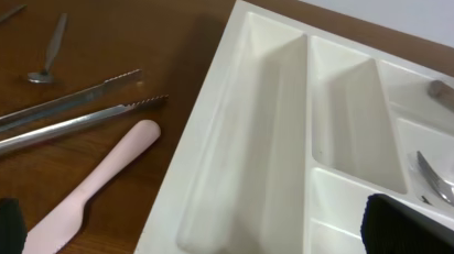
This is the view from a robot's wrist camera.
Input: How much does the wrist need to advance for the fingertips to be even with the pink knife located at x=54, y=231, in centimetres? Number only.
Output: 9.0
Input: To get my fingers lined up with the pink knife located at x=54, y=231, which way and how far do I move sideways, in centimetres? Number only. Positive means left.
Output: 8.8
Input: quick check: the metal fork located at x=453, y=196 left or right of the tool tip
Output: right
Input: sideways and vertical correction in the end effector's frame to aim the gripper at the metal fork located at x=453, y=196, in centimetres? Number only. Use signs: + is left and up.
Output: (-24.4, -16.7)
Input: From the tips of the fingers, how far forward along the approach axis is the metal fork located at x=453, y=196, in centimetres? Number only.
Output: 18.6
